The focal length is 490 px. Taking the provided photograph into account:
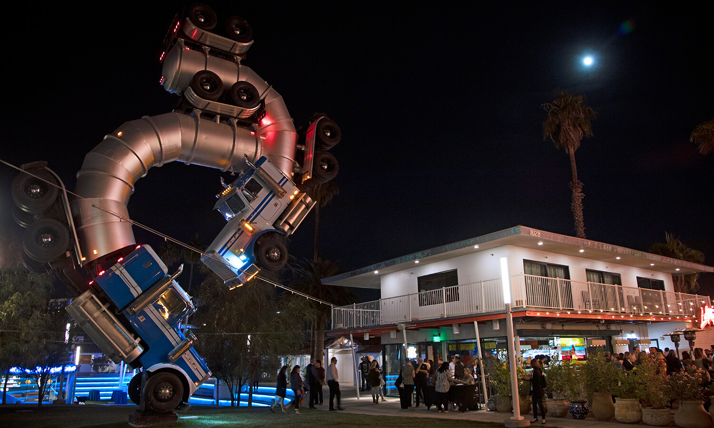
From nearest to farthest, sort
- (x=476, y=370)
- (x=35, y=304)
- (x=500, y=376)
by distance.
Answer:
(x=500, y=376) → (x=476, y=370) → (x=35, y=304)

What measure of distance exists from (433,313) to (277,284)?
1017 centimetres

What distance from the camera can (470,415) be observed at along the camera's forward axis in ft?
42.0

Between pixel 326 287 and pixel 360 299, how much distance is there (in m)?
3.04

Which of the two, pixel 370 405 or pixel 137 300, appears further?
pixel 370 405

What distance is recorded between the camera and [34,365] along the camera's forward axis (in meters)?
19.2

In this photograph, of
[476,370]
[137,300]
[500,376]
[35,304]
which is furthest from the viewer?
[35,304]

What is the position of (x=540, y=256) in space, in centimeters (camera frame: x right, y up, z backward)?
(743, -173, -1966)

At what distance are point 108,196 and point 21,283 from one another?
502 inches

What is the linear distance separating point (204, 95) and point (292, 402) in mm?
11394

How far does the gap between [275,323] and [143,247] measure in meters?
12.8

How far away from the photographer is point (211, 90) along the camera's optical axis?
9859 mm

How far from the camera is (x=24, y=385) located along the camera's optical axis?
31.4m

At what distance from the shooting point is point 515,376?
1076 centimetres

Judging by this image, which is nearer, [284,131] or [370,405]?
[284,131]

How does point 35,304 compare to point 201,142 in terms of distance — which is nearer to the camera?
point 201,142

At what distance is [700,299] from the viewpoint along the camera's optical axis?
23.8 meters

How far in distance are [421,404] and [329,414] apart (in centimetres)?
442

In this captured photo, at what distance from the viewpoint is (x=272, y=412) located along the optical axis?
14.2m

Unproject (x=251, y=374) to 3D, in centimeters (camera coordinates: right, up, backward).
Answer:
(-442, -672, -2027)

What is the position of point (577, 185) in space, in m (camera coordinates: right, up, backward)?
(13.04, 1.69, -28.77)

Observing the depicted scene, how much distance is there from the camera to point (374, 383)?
16.8 meters

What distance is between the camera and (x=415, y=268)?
22219mm
